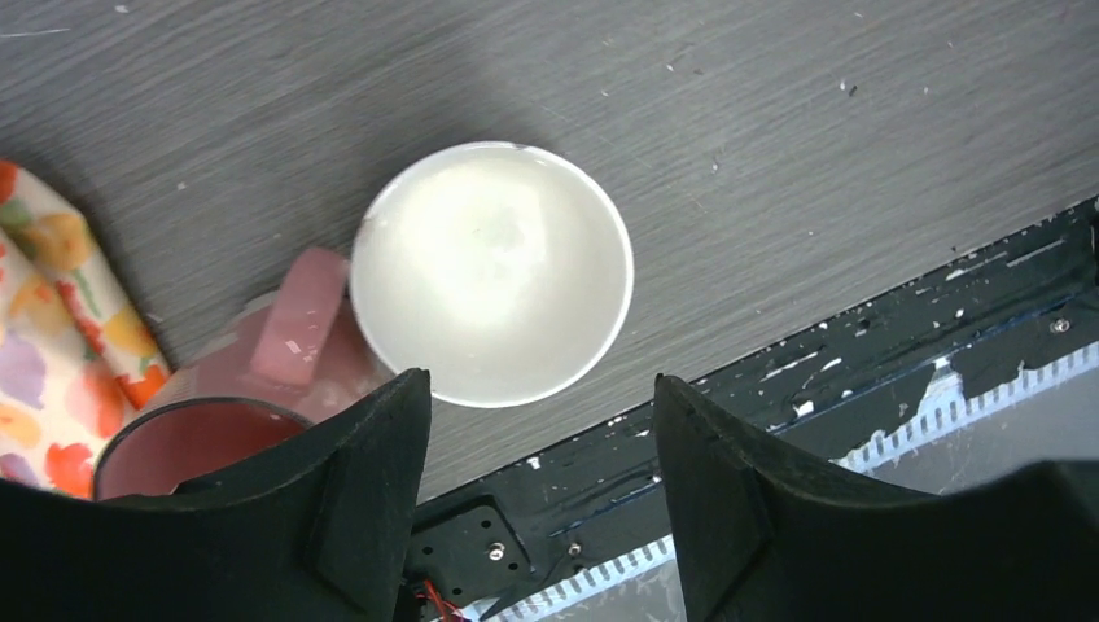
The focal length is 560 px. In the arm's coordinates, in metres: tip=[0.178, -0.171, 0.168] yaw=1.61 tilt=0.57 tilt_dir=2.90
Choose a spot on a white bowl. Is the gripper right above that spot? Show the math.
White bowl: at (494, 255)
Where the gripper would land: (494, 258)
Error right in the picture ≈ 0.000 m
Error up in the picture ≈ 0.001 m
Picture right, in the arm's axes = (cos(yaw), sin(yaw)) = (cos(1.61), sin(1.61)) = (-0.039, 0.999)
Picture up, in the arm's axes = (-sin(yaw), cos(yaw)) = (-0.999, -0.039)
Move = error right × picture right + error up × picture up = 0.000 × (-0.039, 0.999) + 0.001 × (-0.999, -0.039) = (-0.001, 0.000) m
Goal = tip + move = (0.178, -0.171) + (-0.001, 0.000) = (0.177, -0.171) m
Length of the move = √((-0.001)² + 0.000²) = 0.001 m
Lined up (within 0.02 m)? 0.001 < 0.02, so yes
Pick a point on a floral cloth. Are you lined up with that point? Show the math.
Floral cloth: at (82, 362)
Where the gripper would land: (494, 258)
Error right in the picture ≈ -0.187 m
Error up in the picture ≈ -0.034 m
Picture right, in the arm's axes = (cos(yaw), sin(yaw)) = (cos(1.61), sin(1.61)) = (-0.039, 0.999)
Picture up, in the arm's axes = (-sin(yaw), cos(yaw)) = (-0.999, -0.039)
Move = error right × picture right + error up × picture up = -0.187 × (-0.039, 0.999) + (-0.034) × (-0.999, -0.039) = (0.041, -0.185) m
Goal = tip + move = (0.178, -0.171) + (0.041, -0.185) = (0.219, -0.356) m
Length of the move = √(0.041² + (-0.185)²) = 0.189 m
Lined up (within 0.02 m)? 0.189 ≥ 0.02, so no
